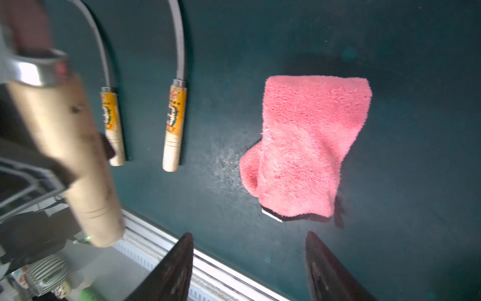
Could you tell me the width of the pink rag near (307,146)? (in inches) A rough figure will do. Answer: About 3 in, judging by the image.
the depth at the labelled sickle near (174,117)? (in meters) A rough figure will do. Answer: Estimated at 0.25 m.
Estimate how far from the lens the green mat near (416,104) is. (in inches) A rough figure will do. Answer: It's about 6 in away.
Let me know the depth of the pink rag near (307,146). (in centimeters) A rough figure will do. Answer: About 15 cm from the camera.
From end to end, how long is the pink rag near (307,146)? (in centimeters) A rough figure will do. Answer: Maybe 14 cm.
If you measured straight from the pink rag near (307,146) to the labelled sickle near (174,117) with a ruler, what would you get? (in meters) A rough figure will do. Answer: It comes to 0.19 m.
